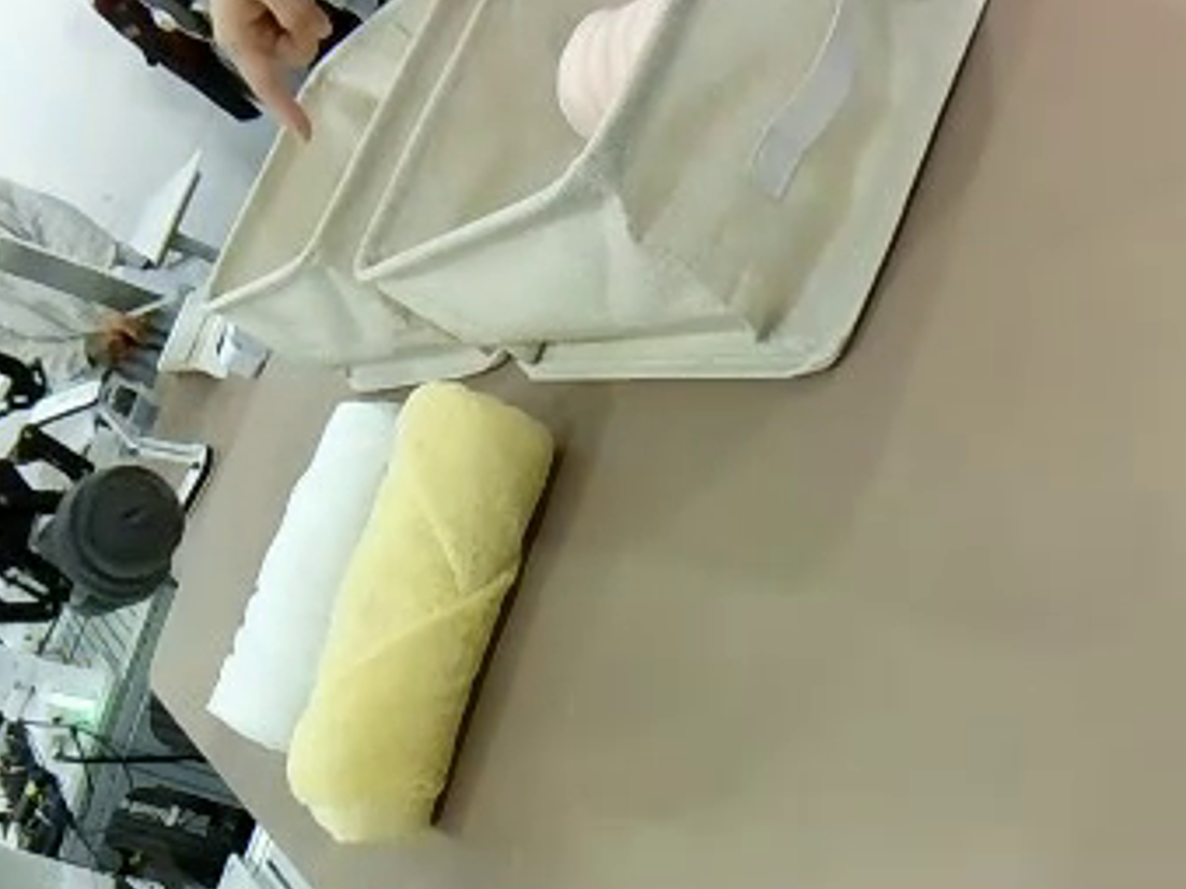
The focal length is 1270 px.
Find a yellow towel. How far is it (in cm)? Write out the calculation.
Pixel: (439, 551)
Endpoints: (342, 837), (489, 395)
Size in the image = sqrt((489 - 342)^2 + (837 - 395)^2) = 466 px
True size ≈ 22.1 cm
Distance from the camera = focal length * true size / size in the image = 1270 * 22.1 / 466 = 60.2 cm
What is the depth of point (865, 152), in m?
0.46
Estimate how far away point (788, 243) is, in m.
0.46
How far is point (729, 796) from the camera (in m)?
0.45
